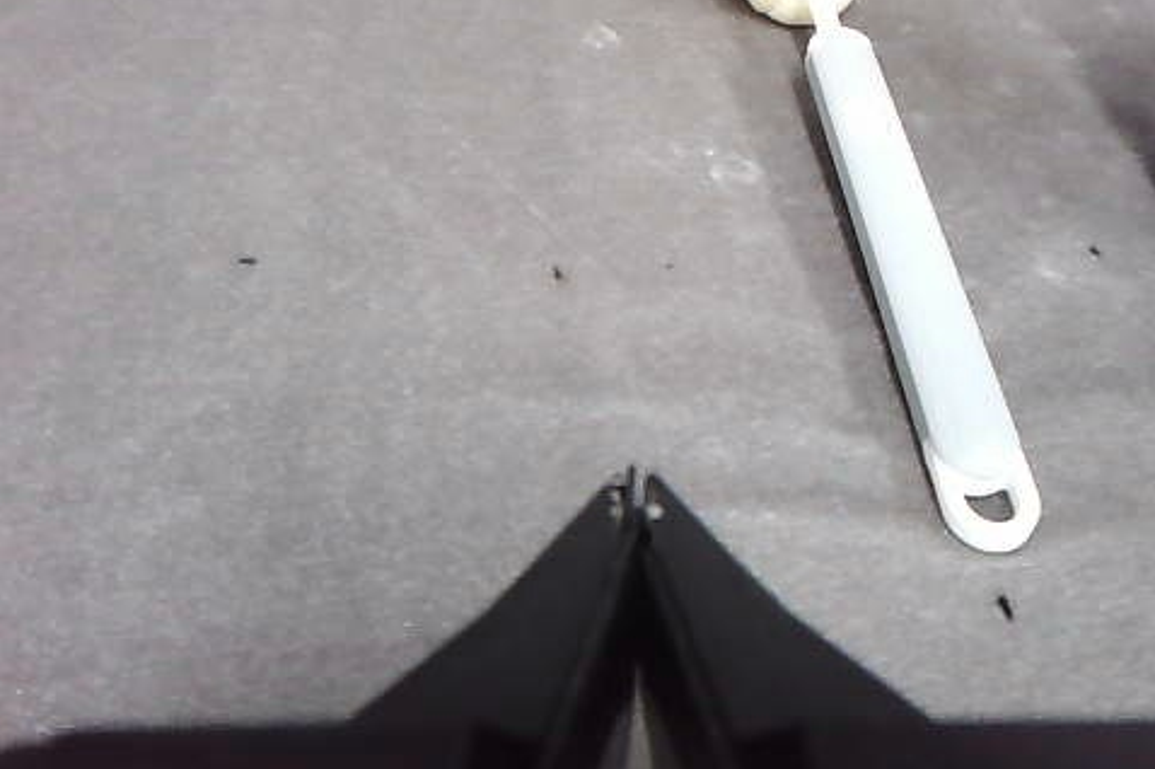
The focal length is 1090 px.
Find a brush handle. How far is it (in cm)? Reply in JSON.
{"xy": [972, 453], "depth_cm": 23.0}
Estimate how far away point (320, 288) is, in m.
0.254
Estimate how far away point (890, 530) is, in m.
0.222
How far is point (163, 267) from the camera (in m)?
0.253
